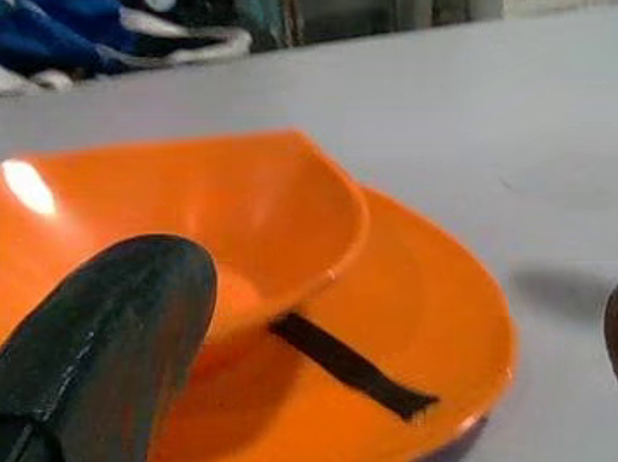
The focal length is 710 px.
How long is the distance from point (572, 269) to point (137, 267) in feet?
0.998

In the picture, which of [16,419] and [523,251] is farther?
[523,251]

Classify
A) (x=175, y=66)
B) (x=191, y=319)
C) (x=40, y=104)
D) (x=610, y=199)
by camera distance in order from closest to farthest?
(x=191, y=319) < (x=610, y=199) < (x=40, y=104) < (x=175, y=66)

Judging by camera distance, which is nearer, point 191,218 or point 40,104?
point 191,218

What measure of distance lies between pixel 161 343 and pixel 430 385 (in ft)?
0.653

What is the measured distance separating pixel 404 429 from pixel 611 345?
0.517 feet

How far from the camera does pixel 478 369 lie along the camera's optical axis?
26.9 cm

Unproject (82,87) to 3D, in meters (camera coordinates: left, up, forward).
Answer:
(0.234, 0.149, 0.747)

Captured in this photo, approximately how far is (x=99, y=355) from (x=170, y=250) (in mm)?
27

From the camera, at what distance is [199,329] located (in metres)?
0.106

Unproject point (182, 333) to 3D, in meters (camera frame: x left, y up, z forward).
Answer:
(0.017, -0.014, 0.097)

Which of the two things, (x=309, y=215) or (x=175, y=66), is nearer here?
(x=309, y=215)

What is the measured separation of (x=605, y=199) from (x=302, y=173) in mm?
193

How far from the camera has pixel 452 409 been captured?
0.251 meters

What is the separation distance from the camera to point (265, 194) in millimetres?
363

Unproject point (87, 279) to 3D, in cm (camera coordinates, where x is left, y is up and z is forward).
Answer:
(2.6, -0.6, 8.4)

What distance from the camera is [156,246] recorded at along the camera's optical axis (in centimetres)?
9.5

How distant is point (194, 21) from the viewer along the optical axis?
105.9cm

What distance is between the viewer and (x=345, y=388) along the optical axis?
10.98 inches

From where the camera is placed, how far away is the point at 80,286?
0.270 ft

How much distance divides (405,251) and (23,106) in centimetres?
49.1

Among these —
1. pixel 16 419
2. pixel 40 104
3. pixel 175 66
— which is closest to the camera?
pixel 16 419

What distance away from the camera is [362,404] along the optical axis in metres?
0.270
